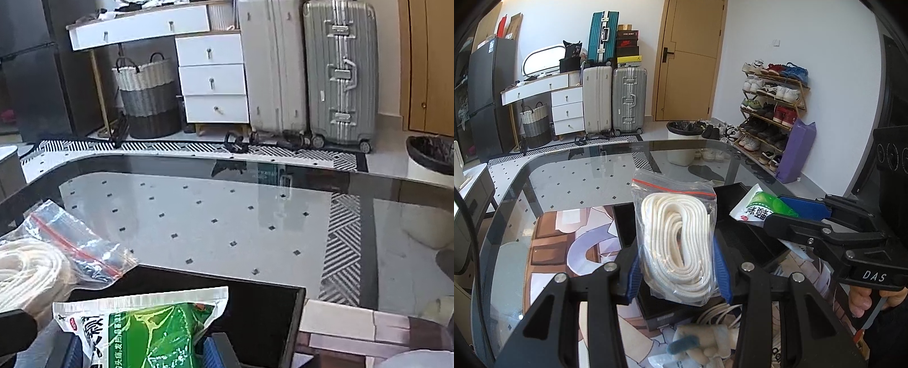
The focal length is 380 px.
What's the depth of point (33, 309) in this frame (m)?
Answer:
approx. 0.140 m
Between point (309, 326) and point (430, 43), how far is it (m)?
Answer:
approx. 2.226 m
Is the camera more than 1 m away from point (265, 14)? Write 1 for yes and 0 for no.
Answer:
1
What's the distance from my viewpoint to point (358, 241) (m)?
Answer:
approx. 0.379 m
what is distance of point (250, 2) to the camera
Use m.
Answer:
approx. 1.664 m
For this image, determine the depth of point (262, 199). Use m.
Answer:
approx. 0.477 m
